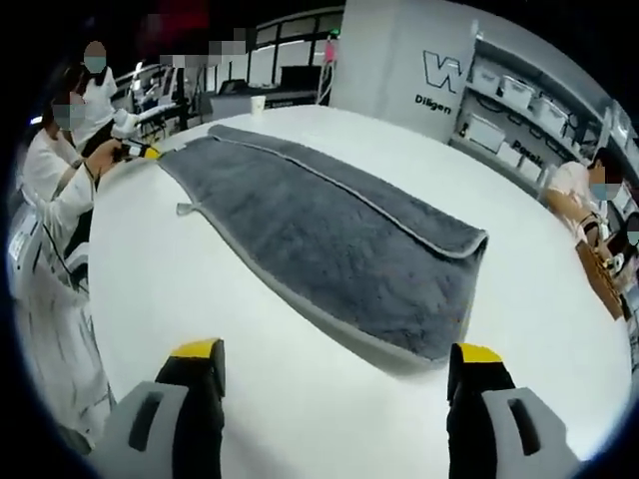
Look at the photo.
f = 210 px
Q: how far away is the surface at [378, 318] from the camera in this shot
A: approximately 17.3 centimeters
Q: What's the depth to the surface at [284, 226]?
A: approximately 24.6 centimeters
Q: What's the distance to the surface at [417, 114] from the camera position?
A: approximately 206.5 centimeters
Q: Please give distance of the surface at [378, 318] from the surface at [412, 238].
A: approximately 12.7 centimeters
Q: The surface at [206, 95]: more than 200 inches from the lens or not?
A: no
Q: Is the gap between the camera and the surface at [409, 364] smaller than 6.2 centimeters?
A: no
